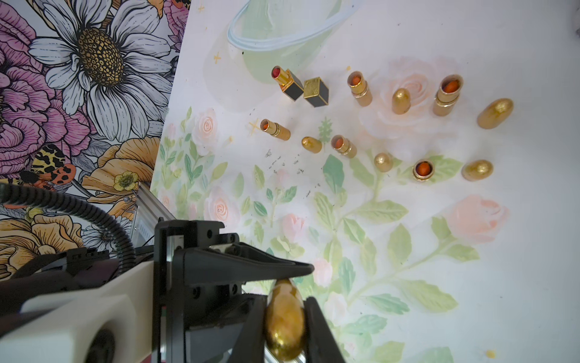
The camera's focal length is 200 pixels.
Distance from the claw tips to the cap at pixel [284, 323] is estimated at 1.3 cm.
